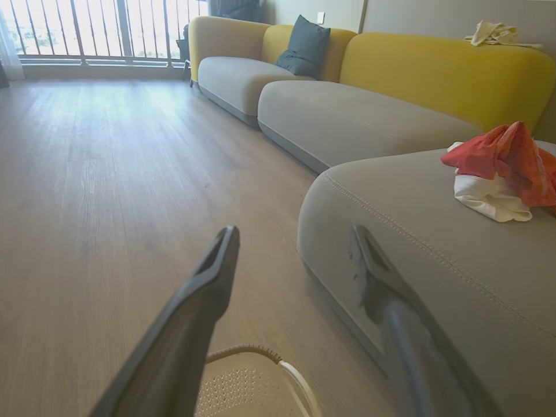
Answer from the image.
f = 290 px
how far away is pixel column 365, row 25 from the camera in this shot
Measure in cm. ~191.0 cm
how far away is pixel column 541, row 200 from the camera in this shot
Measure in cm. ~40.9 cm
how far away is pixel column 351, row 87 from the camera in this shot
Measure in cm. ~151.1 cm
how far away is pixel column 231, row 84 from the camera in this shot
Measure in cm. ~195.0 cm
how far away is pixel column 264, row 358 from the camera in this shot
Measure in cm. ~46.2 cm
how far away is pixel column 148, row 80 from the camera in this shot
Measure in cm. ~297.3 cm
